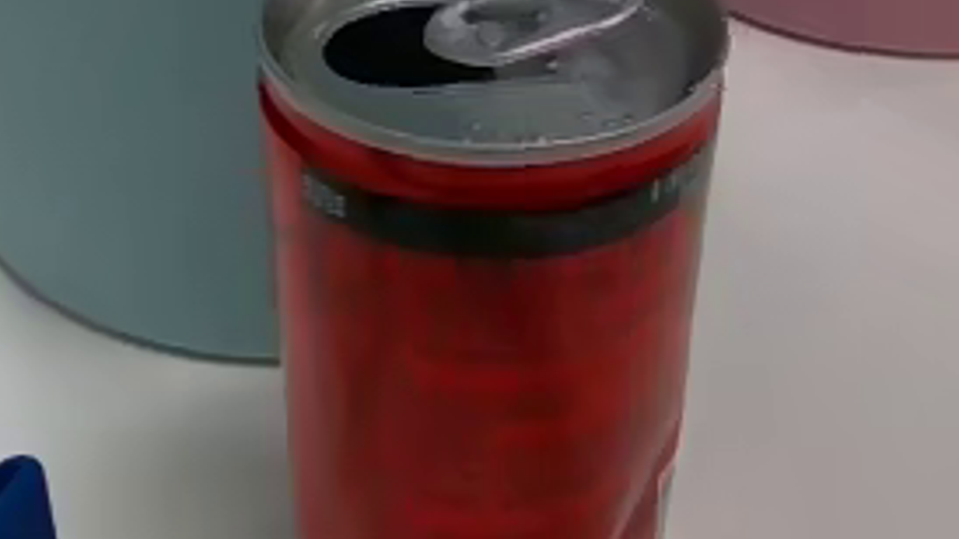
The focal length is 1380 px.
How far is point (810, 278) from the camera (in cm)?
28.0
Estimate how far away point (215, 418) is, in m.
0.24
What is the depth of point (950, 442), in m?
0.24
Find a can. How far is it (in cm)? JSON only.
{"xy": [491, 197], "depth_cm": 13.6}
